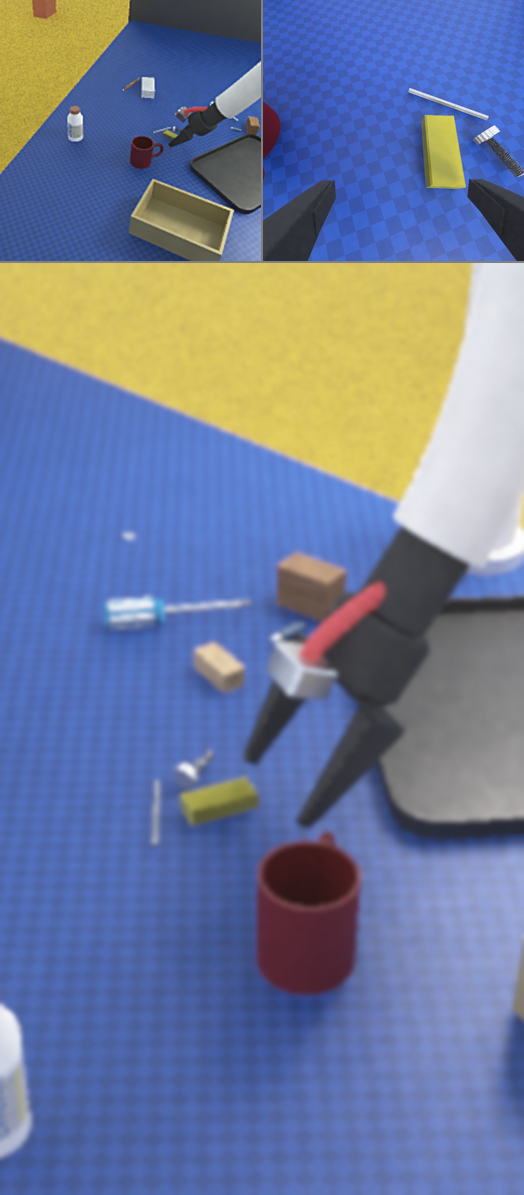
**Question:** Distance, the bolt seen at [499, 150] to the block seen at [441, 153]? In centimeters, please.
**Answer:** 4.5

**Question:** Distance, pixel [285, 107] to pixel [371, 32]? In centimeters, please.
**Answer:** 13.2

**Question:** Distance, pixel [312, 211] to pixel [382, 102]? In centimeters, please.
**Answer:** 11.0

**Question:** Distance, pixel [409, 9] to pixel [297, 182]? In centimeters, please.
**Answer:** 24.2

**Question:** How much farther from the camera is pixel [409, 9] than the bolt seen at [499, 150]? In centimeters, please.
**Answer:** 8.9

**Question:** Which is farther from the spot the photo was taken from, the block seen at [441, 153] or pixel [382, 102]?
**Answer:** pixel [382, 102]

**Question:** pixel [297, 182] further from lens than pixel [285, 107]
True or false?
**Answer:** False

